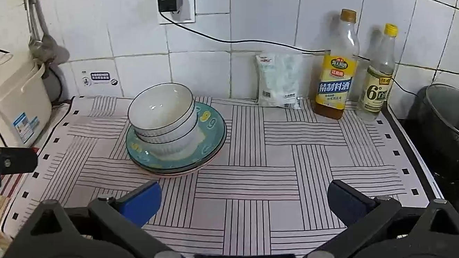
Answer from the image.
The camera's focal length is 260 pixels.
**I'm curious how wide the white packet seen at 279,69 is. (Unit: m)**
About 0.095 metres

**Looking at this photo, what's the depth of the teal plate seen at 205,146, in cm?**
About 48.6 centimetres

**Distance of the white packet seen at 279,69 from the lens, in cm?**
About 58.1 centimetres

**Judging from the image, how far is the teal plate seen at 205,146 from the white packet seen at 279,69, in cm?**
About 24.8 centimetres

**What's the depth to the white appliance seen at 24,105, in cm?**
About 44.2 centimetres

